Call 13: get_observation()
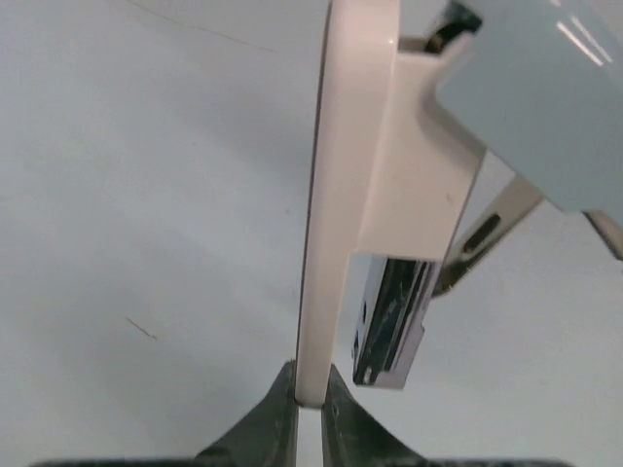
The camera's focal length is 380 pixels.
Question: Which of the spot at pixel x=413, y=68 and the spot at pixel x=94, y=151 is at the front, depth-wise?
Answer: spot at pixel x=413, y=68

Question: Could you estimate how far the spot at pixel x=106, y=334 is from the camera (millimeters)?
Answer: 259

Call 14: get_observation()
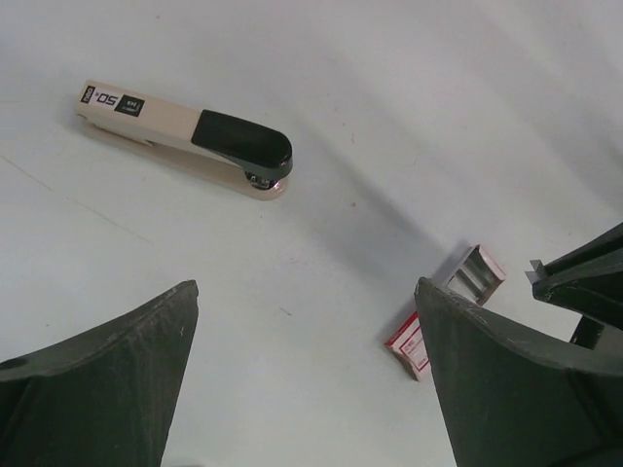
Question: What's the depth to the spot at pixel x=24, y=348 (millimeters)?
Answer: 236

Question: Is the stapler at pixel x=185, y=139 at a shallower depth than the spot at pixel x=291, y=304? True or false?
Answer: True.

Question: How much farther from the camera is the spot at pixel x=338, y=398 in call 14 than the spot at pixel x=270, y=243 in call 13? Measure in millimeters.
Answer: 49

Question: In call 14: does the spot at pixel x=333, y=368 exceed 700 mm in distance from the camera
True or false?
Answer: False.

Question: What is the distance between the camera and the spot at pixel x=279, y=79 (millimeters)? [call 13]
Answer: 232

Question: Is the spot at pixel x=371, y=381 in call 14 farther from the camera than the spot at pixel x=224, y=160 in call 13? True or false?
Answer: True.

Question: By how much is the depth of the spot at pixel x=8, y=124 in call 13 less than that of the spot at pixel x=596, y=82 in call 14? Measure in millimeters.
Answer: 166

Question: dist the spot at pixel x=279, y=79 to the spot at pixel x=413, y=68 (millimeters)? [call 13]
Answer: 201

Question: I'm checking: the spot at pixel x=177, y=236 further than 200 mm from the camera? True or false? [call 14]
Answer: True.

